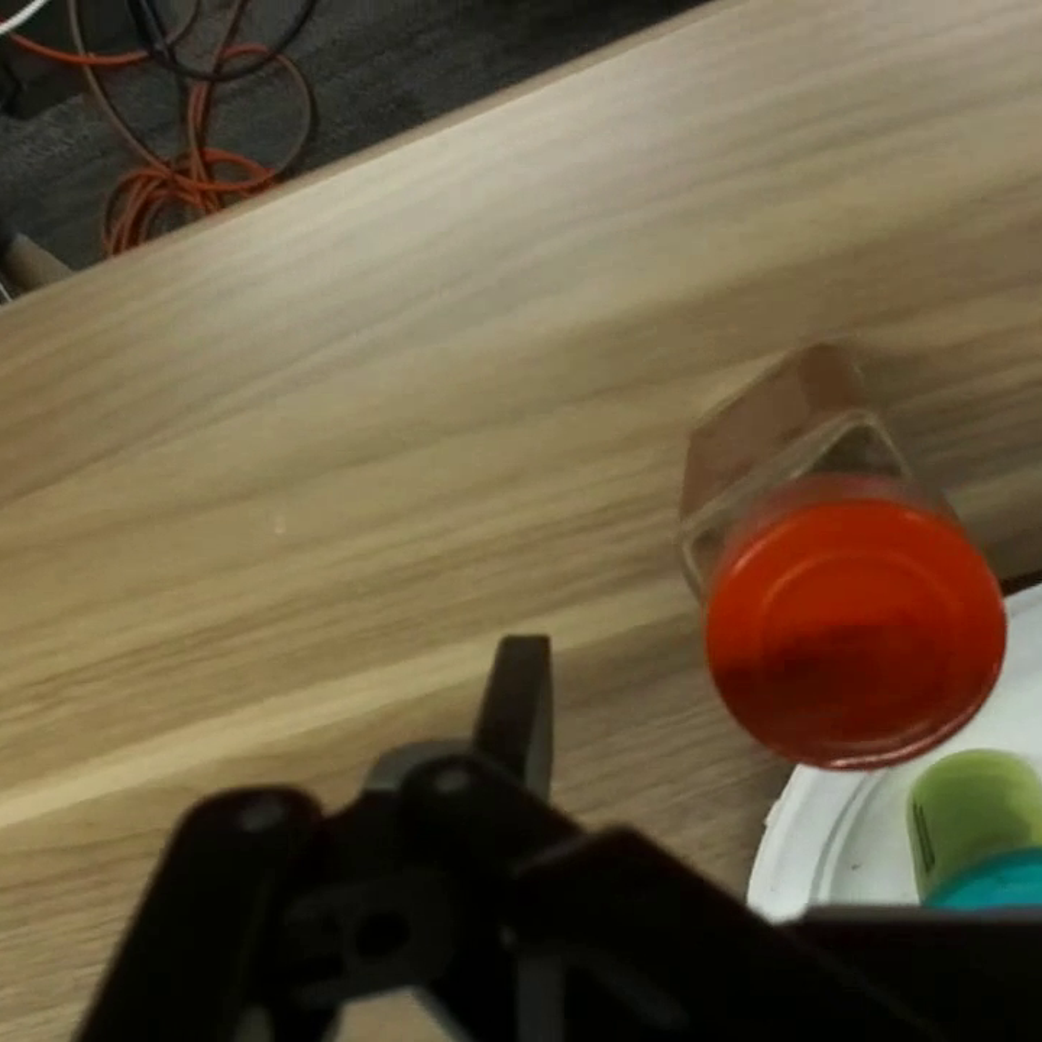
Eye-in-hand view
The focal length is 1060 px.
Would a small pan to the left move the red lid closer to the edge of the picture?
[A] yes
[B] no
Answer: [A]
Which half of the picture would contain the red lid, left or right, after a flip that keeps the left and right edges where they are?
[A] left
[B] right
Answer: [B]
